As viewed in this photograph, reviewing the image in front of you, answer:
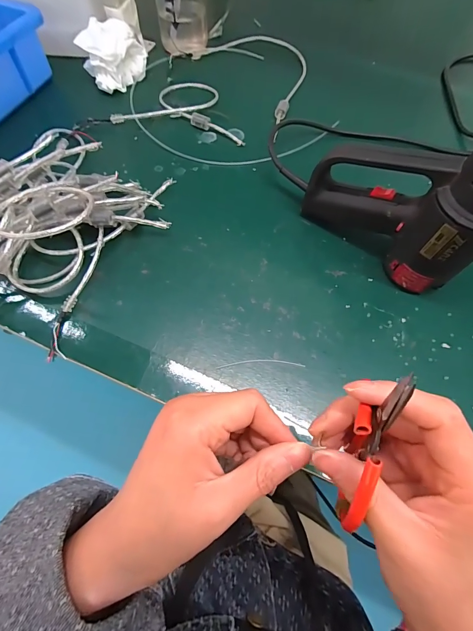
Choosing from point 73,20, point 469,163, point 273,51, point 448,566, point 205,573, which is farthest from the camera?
point 273,51

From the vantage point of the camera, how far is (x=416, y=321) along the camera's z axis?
34.2 centimetres

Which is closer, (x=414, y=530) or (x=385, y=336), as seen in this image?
(x=414, y=530)

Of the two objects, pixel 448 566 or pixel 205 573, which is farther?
pixel 205 573

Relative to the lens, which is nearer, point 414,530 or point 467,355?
point 414,530

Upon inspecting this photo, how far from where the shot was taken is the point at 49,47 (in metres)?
0.46

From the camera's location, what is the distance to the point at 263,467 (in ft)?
0.53

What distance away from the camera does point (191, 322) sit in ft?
1.09

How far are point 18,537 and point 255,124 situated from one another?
50.5 centimetres

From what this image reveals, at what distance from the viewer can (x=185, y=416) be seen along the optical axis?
16.3 cm

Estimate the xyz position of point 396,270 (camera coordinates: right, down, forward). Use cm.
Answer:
(17.3, -4.9, 34.8)

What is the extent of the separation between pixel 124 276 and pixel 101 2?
0.41m

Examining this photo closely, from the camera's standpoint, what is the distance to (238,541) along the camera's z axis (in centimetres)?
34.6

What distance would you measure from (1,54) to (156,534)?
55.8 cm

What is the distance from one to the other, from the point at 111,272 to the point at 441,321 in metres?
0.36

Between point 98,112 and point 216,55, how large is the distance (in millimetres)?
212

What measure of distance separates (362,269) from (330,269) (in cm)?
3.7

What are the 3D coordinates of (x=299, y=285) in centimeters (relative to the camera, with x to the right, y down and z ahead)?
(7.0, -3.4, 35.7)

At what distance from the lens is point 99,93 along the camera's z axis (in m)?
0.48

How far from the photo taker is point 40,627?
0.15 meters

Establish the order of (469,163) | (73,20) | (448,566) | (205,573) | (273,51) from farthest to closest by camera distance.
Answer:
(273,51), (73,20), (205,573), (469,163), (448,566)

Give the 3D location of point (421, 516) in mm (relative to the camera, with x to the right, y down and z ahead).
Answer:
(83, 90, 144)

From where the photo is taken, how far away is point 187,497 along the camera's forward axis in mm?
150
